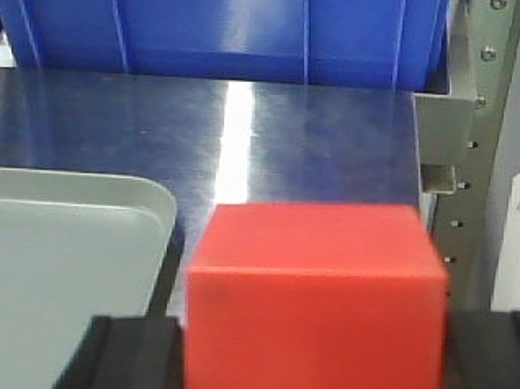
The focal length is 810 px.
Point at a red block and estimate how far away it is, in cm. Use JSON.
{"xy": [314, 299], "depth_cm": 10.2}
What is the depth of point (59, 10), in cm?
56.5
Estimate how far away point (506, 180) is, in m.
0.881
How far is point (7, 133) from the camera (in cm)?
51.5
